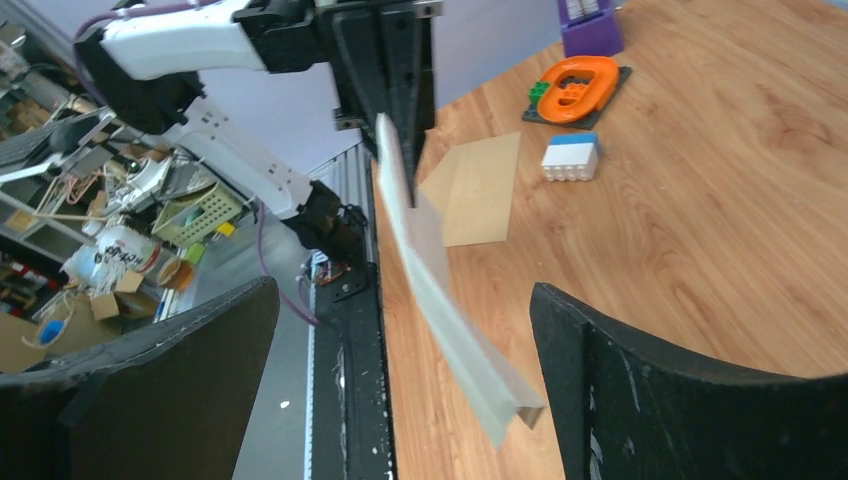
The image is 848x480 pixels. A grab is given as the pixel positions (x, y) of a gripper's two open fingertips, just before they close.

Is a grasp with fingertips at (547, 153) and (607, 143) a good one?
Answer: Yes

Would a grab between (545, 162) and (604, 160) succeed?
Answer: Yes

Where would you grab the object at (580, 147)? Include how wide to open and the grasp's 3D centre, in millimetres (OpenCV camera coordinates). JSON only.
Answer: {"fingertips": [[541, 175], [598, 176]], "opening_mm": 82, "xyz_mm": [208, -87, 599]}

